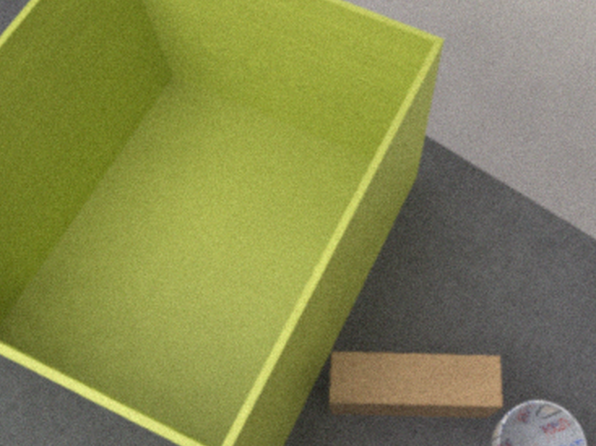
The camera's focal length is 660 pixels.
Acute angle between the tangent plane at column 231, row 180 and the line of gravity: 90 degrees
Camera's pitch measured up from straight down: 24 degrees
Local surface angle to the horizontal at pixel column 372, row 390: 0 degrees
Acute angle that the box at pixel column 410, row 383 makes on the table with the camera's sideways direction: 3 degrees
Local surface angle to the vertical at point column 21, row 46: 0 degrees
